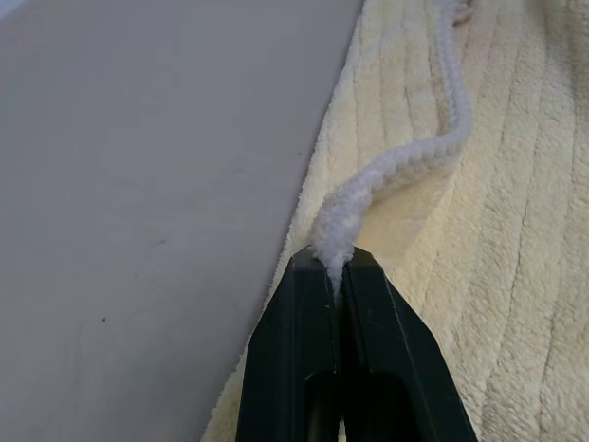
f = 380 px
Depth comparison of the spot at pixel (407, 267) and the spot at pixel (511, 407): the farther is the spot at pixel (407, 267).
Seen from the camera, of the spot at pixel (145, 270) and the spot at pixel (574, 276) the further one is the spot at pixel (145, 270).
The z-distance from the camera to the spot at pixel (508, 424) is 82 mm.
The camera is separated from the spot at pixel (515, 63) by 167 mm.
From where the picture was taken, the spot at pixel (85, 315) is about 166 mm away.
